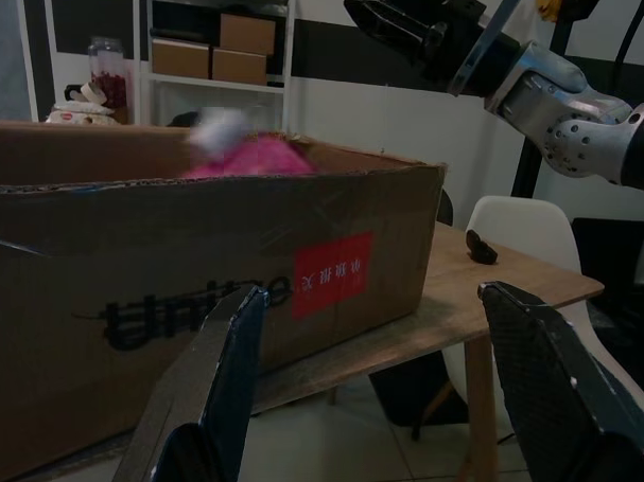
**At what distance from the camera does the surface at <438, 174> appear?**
0.418 metres

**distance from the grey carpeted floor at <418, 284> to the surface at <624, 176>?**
not in this picture

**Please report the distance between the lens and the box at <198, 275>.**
0.284 metres

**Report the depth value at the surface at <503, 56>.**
0.318 metres

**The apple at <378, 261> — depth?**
not in this picture

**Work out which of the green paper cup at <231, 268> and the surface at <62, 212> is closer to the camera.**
not in view

